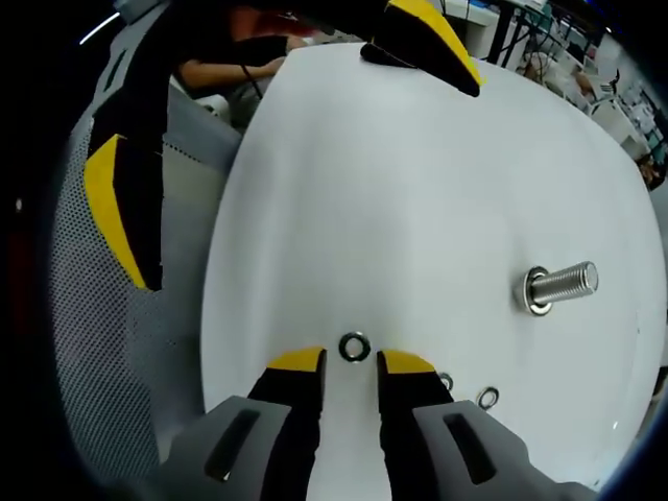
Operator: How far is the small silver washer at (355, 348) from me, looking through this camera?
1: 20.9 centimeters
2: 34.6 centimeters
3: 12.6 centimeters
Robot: 3
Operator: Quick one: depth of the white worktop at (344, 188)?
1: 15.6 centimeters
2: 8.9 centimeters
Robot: 1
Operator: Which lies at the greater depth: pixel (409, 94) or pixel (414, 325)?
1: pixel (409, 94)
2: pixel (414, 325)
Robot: 1
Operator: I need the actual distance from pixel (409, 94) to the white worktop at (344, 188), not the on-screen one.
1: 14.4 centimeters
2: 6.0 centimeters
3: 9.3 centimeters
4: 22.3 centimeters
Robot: 1
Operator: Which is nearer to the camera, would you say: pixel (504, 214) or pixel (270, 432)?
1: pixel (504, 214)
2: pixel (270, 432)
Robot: 2
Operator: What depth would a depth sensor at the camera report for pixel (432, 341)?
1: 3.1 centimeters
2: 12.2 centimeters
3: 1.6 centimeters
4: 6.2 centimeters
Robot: 2
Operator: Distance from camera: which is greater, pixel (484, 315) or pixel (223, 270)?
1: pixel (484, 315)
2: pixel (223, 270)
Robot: 2
